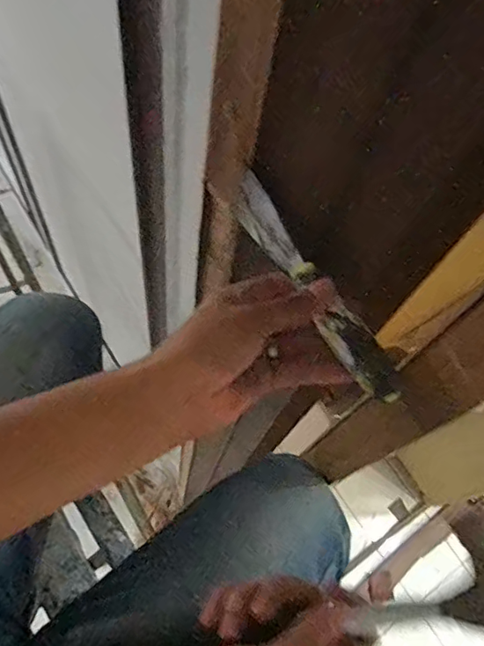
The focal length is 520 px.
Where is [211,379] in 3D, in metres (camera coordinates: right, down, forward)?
(-0.018, 0.033, 0.308)

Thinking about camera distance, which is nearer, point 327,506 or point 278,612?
point 278,612

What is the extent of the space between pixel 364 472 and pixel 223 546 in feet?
6.70

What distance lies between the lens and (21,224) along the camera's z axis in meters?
2.19

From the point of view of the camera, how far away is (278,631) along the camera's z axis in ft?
1.04

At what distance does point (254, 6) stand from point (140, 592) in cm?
44.7

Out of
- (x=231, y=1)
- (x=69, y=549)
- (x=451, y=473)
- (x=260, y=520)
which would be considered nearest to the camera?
(x=231, y=1)

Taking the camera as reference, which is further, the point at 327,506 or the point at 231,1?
the point at 327,506

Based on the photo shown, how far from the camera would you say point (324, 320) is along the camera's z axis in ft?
1.15

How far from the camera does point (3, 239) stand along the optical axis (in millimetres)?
1902

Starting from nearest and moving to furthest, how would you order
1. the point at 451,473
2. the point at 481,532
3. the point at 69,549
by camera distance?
the point at 481,532 < the point at 69,549 < the point at 451,473

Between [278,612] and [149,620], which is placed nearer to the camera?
[278,612]

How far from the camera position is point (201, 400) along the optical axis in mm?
304

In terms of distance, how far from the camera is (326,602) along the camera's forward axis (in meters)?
0.32

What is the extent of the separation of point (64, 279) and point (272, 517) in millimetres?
2067

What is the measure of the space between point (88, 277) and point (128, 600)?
2058 millimetres

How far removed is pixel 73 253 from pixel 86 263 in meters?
0.08

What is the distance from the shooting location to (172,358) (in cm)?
30.2

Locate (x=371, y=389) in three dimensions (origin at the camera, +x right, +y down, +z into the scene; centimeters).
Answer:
(8.5, 4.3, 34.0)

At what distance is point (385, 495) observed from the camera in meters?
2.47

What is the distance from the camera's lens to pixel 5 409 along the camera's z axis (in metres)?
0.30

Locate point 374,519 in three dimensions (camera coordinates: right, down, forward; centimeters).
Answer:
(64.6, 96.0, 253.9)

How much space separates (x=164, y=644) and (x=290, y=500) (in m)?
0.16
